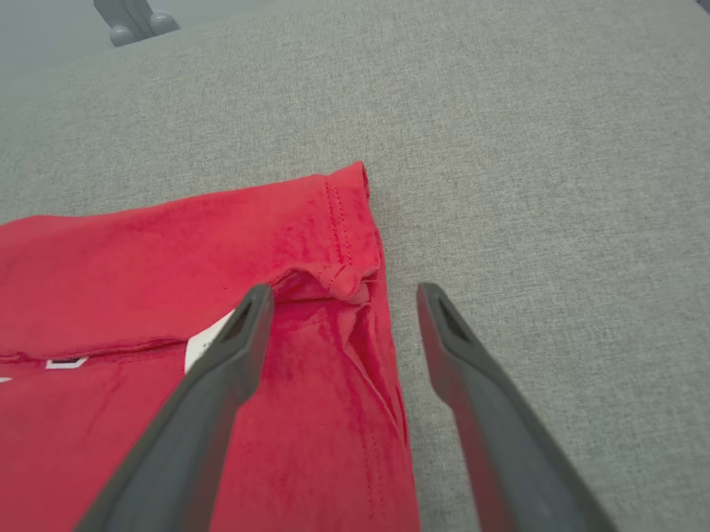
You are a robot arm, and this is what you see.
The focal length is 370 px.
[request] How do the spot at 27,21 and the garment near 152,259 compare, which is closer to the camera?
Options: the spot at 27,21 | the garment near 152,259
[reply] the garment near 152,259
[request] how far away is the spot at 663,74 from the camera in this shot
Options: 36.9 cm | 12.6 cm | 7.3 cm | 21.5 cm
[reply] 21.5 cm
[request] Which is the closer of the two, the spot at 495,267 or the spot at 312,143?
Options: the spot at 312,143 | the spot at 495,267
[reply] the spot at 495,267
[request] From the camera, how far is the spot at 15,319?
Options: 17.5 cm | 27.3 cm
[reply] 17.5 cm
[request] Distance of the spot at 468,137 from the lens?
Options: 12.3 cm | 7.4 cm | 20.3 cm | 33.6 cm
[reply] 20.3 cm
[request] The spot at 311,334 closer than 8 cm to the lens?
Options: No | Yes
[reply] No
